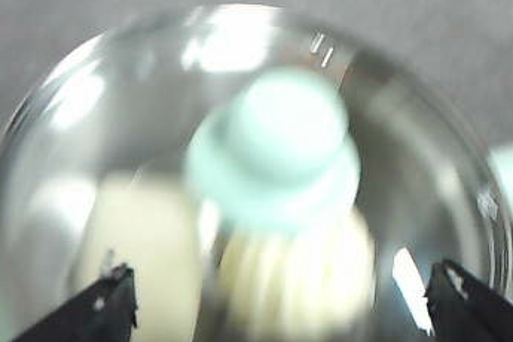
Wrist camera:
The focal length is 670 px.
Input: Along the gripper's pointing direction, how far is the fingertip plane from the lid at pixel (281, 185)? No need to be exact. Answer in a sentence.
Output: The approach depth from the fingertips to the lid at pixel (281, 185) is about 0.06 metres.
